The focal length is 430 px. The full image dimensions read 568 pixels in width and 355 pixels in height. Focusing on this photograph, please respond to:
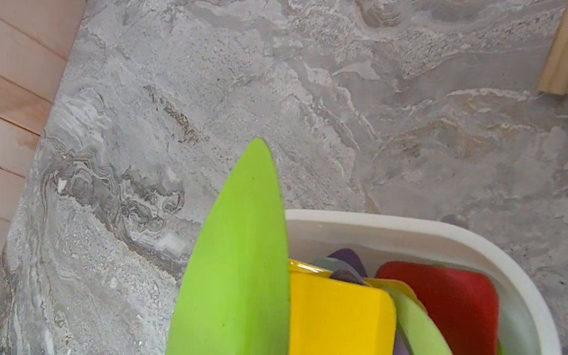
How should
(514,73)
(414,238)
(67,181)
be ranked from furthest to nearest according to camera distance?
(67,181) → (514,73) → (414,238)

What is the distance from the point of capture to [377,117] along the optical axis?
0.300 m

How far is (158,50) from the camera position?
0.473 meters

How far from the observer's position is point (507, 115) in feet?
0.846

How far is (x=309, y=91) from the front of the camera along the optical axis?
337 millimetres

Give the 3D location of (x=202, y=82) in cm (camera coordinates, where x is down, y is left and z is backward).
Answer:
(-8.6, 8.2, -41.3)

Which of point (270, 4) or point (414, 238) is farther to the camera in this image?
point (270, 4)

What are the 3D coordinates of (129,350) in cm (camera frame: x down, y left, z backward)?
(14.3, 13.7, -35.5)

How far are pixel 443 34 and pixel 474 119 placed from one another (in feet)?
0.202

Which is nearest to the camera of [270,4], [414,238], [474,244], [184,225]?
[474,244]

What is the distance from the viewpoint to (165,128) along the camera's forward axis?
0.422m

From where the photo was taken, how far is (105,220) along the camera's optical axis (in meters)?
0.430

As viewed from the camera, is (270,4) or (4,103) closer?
(270,4)

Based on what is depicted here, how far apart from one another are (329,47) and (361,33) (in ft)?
0.083

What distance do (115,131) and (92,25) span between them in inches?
8.14

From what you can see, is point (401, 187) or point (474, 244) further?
point (401, 187)

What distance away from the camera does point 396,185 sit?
0.279m

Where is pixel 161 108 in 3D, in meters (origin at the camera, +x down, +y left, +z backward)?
(-0.066, 0.130, -0.436)

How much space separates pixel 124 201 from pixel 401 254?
29.4 cm

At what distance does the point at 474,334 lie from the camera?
0.201 meters

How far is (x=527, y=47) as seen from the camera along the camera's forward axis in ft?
0.869

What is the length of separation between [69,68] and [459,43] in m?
0.516

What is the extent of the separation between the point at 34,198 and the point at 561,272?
56.1cm
